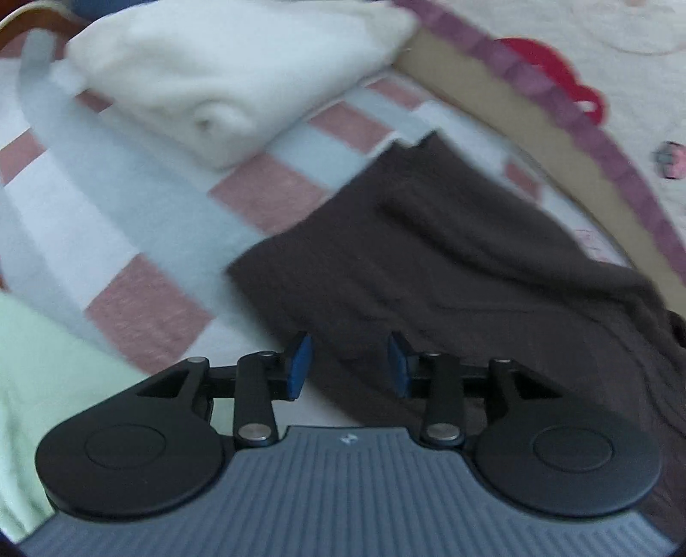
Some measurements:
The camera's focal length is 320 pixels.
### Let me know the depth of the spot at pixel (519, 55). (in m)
0.314 metres

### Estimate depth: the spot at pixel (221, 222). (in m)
0.200 metres

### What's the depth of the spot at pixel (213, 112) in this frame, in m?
0.182 metres

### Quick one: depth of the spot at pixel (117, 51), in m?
0.168 metres

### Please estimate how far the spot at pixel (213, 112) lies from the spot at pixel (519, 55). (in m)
0.402 metres

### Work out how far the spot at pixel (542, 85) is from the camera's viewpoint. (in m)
0.325 metres

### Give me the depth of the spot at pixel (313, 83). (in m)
0.248 metres

